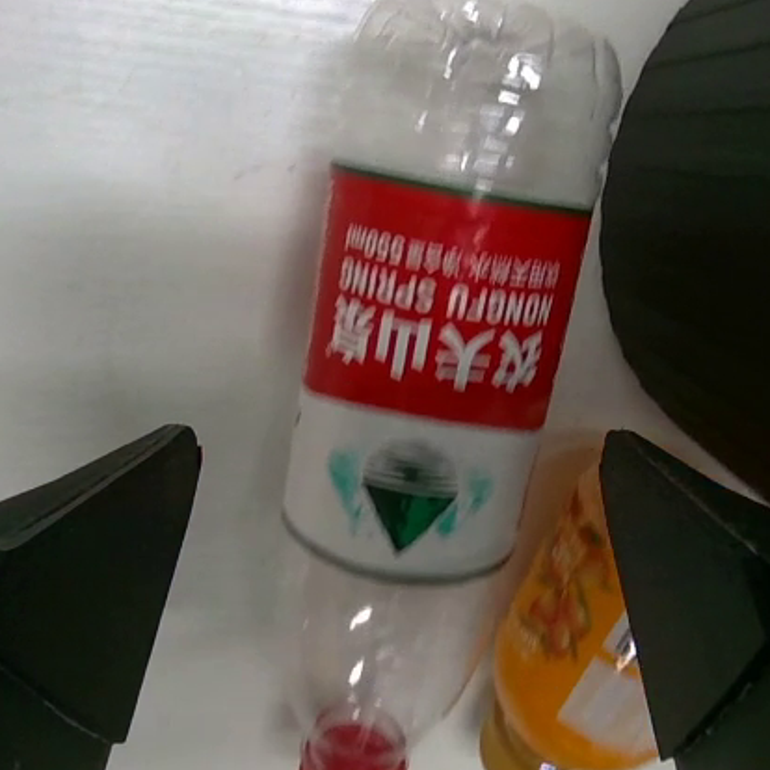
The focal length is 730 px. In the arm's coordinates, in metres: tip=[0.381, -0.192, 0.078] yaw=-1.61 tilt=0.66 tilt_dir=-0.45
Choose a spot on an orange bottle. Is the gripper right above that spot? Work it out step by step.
Orange bottle: pixel (570, 722)
Going straight down, the gripper lands at: (383, 427)
Offset right in the image: about 0.054 m
Offset up in the image: about -0.097 m
Image right, in the arm's axes = (cos(yaw), sin(yaw)) = (cos(-1.61), sin(-1.61)) = (-0.039, -0.999)
Image up, in the arm's axes = (-sin(yaw), cos(yaw)) = (0.999, -0.039)
Move = offset right * image right + offset up * image up = 0.054 * (-0.039, -0.999) + (-0.097) * (0.999, -0.039) = (-0.099, -0.050) m
Goal = tip + move = (0.381, -0.192) + (-0.099, -0.050) = (0.282, -0.242) m
Distance to move = sqrt((-0.099)^2 + (-0.050)^2) = 0.111 m
Lined up (within 0.02 m)? 0.111 >= 0.02, so no
